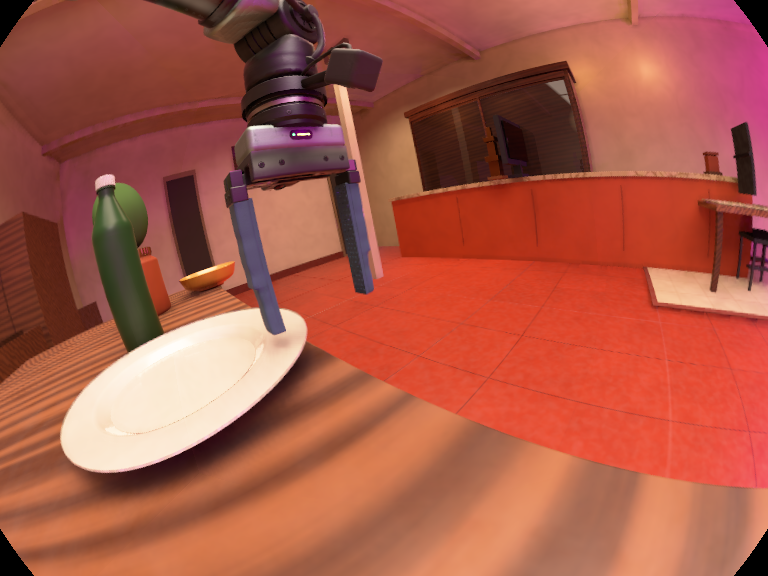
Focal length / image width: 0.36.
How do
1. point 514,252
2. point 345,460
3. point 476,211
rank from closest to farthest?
point 345,460
point 514,252
point 476,211

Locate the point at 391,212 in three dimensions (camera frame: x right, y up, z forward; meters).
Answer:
(0.160, 1.615, 5.692)

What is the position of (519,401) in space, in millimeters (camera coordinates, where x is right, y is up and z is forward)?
(587, -492, 1013)

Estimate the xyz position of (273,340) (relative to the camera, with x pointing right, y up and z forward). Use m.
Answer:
(-0.090, -0.043, 0.208)

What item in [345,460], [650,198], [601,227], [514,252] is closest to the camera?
[345,460]

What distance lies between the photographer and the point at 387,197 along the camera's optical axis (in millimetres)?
5623

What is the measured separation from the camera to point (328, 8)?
5.753 ft

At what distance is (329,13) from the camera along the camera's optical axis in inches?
72.68

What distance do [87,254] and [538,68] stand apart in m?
6.882

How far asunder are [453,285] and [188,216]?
4.187 metres

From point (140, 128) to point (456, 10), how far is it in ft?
15.881

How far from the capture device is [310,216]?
5238 millimetres

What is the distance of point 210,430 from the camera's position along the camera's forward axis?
0.104 m

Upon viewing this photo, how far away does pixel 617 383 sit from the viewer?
0.874m

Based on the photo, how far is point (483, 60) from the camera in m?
3.023

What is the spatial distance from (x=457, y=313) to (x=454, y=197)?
2040 millimetres

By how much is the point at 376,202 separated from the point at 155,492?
6183mm

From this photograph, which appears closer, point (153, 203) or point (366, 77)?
point (366, 77)

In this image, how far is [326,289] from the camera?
347.0 centimetres

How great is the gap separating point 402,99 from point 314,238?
330.9 cm

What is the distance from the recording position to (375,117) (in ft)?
16.490

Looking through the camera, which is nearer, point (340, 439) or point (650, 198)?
point (340, 439)

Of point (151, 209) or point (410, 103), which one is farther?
point (410, 103)
